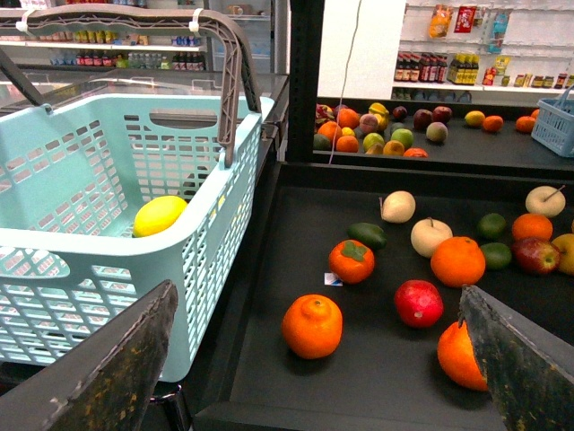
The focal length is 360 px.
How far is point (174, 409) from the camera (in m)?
0.355
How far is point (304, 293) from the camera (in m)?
0.666
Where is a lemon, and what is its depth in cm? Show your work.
Pixel: (160, 215)
Opposite edges: (133, 232), (182, 199)
Apparent size = √((182 − 133)² + (232 − 199)²) = 59 px
True size ≈ 7.8 cm
Distance from the camera = focal length × true size / apparent size = 360 × 7.8 / 59 = 47.6 cm
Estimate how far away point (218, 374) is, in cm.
44.2
